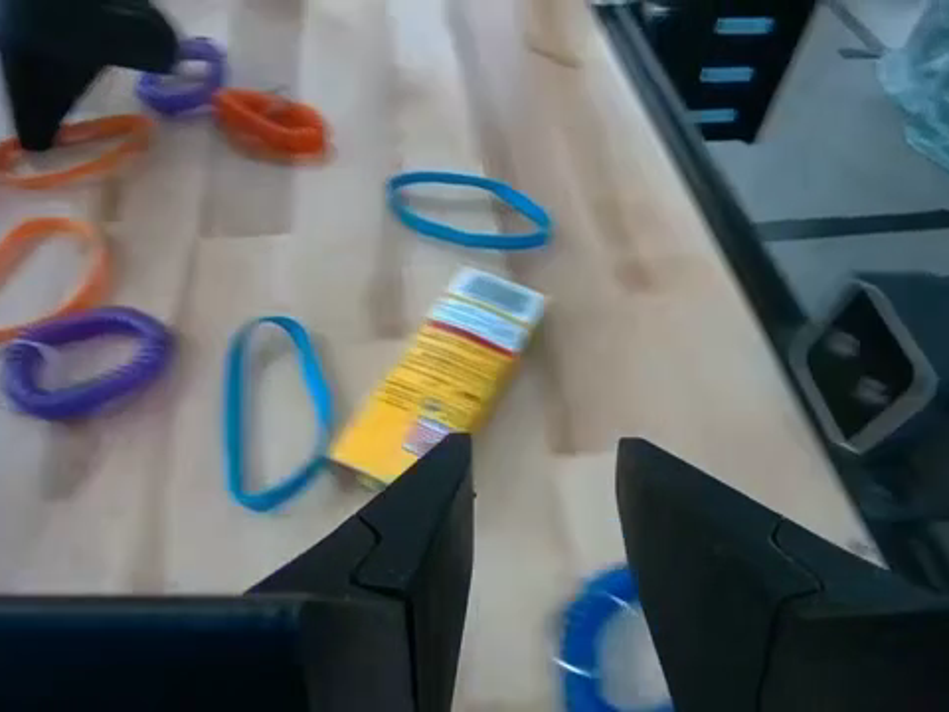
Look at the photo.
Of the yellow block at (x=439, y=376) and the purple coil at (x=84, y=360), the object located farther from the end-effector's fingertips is the purple coil.
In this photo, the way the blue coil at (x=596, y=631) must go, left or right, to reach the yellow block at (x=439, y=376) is left.
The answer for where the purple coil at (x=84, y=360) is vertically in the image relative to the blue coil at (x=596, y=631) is up.
